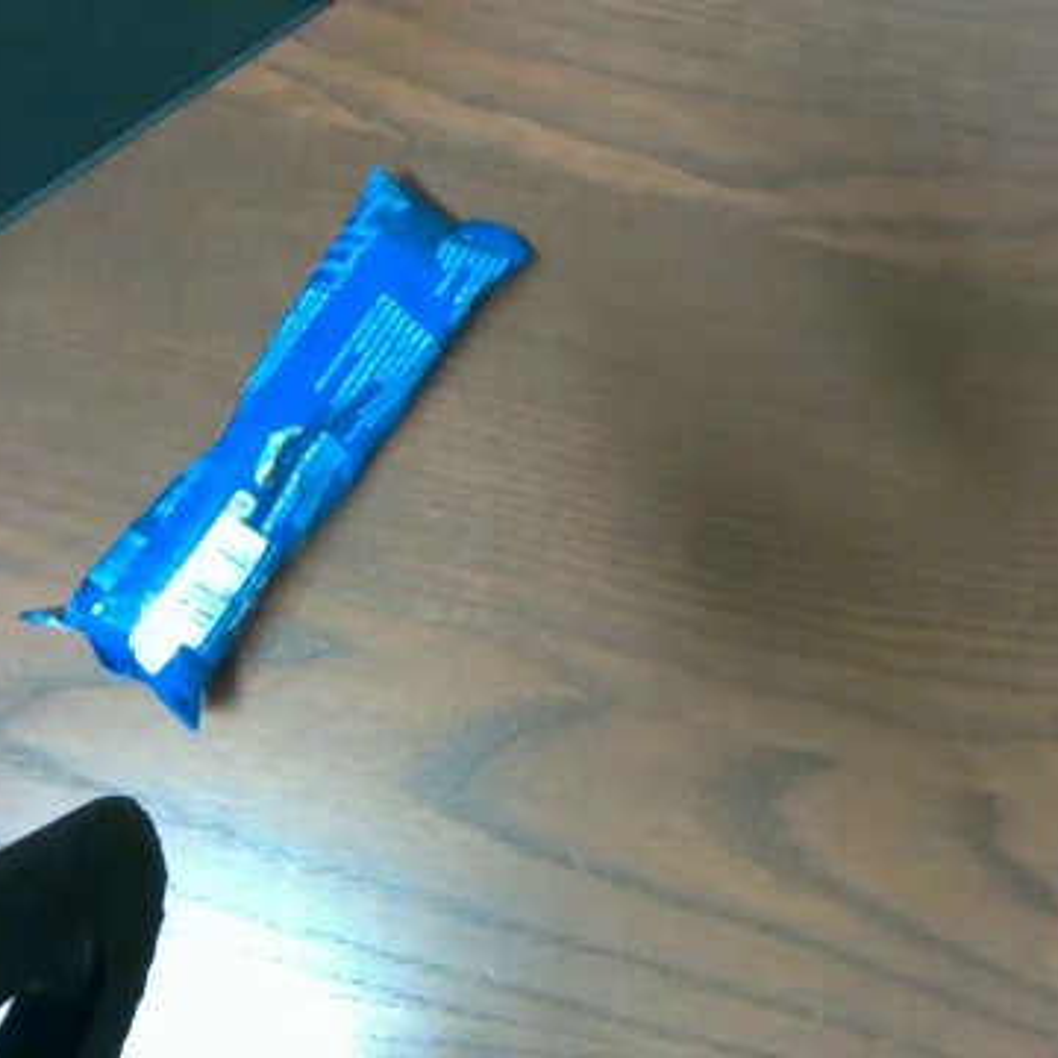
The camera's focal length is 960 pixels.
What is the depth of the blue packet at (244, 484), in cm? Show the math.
Real span: about 16.8 cm
Opposite edges: (110, 672), (440, 210)
Apparent span = sqrt((440 - 110)^2 + (672 - 210)^2) = 568 px
Distance = focal length * real span / apparent span = 960 * 16.8 / 568 = 28.4 cm
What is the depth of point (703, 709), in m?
0.31
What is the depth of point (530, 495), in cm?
31.9
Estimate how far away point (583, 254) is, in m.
0.34
